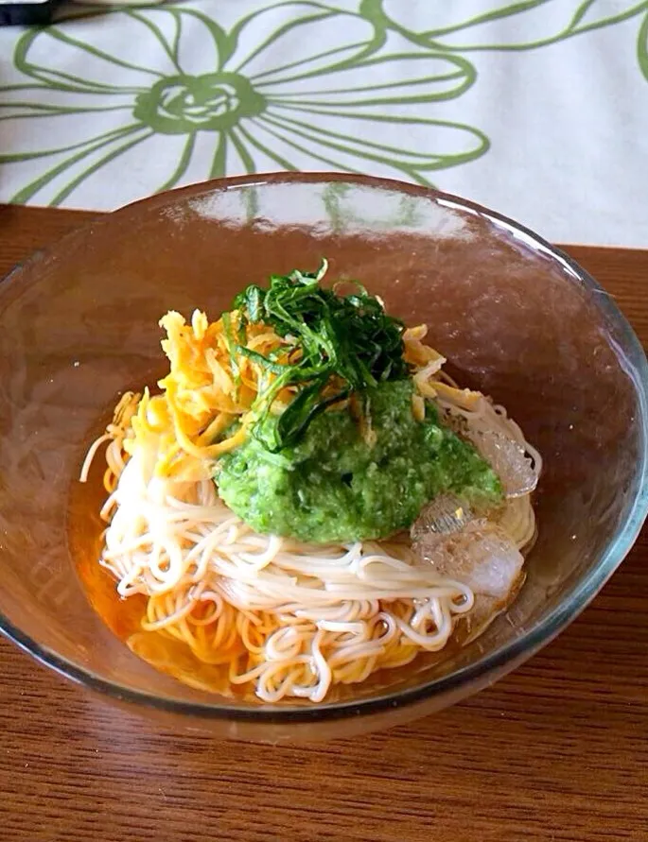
The point at (534, 467) has a depth from the camera of 502 millimetres.
The distance from the camera to the shredded green shiso leaf is 460 millimetres.
The vector from the pile of noodles at (271, 575) to the shredded green shiso leaf at (322, 347) has a length of 79 millimetres.
From the point at (426, 617) to the translucent ice-like piece at (476, 559) it is 25 millimetres.
From the viewpoint of this photo, the pile of noodles is 476 millimetres away.
Along the camera's viewing axis, the translucent ice-like piece at (476, 559) is 472 millimetres out.
The camera depth at the point at (514, 383) is 529 millimetres.
The camera sees the point at (426, 617) at a depth of 467 millimetres.
